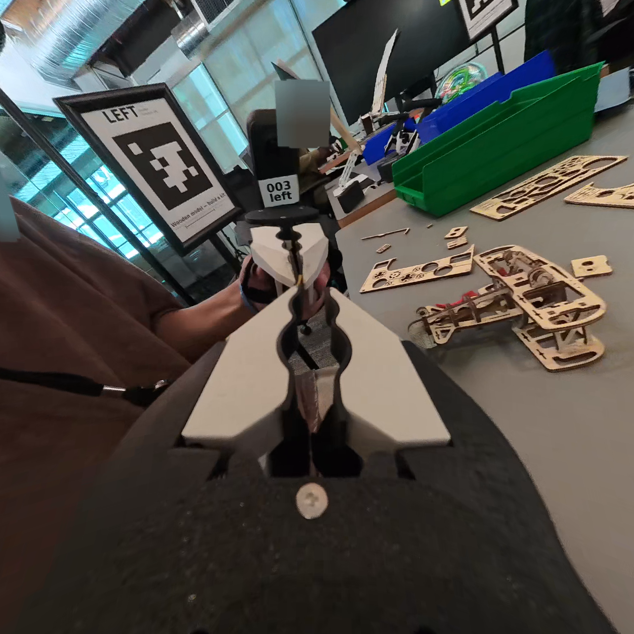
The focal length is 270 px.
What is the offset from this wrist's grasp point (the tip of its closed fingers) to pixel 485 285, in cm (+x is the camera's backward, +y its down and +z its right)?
(-15.6, -2.1, 19.6)

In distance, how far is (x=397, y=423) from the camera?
0.067 meters

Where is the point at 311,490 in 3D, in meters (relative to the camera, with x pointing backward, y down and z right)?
(-0.052, 0.034, -0.001)

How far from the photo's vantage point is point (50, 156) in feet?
4.012

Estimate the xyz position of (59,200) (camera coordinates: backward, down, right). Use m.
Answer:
(-3.777, -1.657, -3.650)

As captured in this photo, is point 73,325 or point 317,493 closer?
point 317,493

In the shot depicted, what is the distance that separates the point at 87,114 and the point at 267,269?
590 millimetres

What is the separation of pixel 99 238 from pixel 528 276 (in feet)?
18.613

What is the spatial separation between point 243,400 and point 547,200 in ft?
1.634

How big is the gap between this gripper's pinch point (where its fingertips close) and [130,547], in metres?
0.124

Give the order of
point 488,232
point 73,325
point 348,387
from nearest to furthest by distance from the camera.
1. point 348,387
2. point 73,325
3. point 488,232

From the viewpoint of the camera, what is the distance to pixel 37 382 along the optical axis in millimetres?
219

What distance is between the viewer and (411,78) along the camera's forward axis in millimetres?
3015

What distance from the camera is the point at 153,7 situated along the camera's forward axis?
3397 millimetres

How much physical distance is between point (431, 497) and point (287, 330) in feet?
0.220

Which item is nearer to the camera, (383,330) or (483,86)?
(383,330)

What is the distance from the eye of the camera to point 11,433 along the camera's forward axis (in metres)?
0.195

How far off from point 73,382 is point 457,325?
0.347m

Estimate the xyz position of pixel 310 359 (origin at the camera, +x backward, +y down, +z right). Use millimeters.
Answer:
(-1049, 167, -24)

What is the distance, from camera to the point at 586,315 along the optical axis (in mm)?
182

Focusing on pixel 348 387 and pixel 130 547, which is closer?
pixel 130 547

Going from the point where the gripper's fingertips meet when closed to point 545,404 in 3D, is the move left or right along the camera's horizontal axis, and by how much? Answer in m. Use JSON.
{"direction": "right", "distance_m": 0.162}

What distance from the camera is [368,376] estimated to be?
0.265ft

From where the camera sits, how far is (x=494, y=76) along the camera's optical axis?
2.718 feet

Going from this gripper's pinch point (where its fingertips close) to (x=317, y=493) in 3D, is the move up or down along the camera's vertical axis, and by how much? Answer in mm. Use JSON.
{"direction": "down", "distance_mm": 50}

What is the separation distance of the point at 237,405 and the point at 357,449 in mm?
35

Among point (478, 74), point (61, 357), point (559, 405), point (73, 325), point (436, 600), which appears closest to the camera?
point (436, 600)
